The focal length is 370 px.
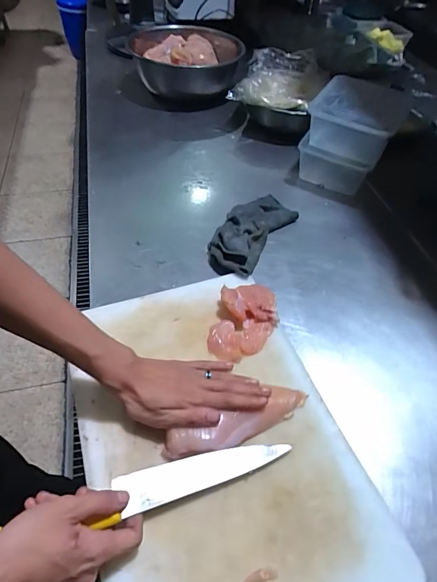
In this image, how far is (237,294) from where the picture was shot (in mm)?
555

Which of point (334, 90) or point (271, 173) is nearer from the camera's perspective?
point (334, 90)

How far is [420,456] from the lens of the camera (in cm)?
45.3

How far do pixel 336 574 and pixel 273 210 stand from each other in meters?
0.574

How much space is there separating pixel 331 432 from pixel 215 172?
0.642m

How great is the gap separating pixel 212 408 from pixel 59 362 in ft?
3.846

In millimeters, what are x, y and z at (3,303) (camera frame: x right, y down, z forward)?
(-203, 11, 352)

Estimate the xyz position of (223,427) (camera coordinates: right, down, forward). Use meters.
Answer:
(0.006, 0.157, 0.430)

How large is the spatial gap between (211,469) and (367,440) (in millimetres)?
203

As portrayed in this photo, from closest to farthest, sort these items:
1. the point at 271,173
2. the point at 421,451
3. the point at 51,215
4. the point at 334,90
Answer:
the point at 421,451
the point at 334,90
the point at 271,173
the point at 51,215

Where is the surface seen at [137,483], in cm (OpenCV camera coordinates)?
(-8.3, 19.9, 38.5)

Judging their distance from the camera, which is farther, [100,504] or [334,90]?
[334,90]

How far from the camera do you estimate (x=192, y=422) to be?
0.418 metres

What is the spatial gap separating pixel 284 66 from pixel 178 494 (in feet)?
3.265

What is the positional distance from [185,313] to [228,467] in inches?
9.06

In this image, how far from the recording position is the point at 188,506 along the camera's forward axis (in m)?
0.398

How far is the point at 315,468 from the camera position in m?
0.424

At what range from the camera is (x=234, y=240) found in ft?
2.100

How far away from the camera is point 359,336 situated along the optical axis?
562 millimetres

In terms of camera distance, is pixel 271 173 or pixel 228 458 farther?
pixel 271 173

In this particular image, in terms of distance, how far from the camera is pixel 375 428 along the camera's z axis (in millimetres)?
473

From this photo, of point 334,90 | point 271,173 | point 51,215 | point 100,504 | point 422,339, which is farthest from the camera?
point 51,215

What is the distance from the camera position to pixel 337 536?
38.4 centimetres
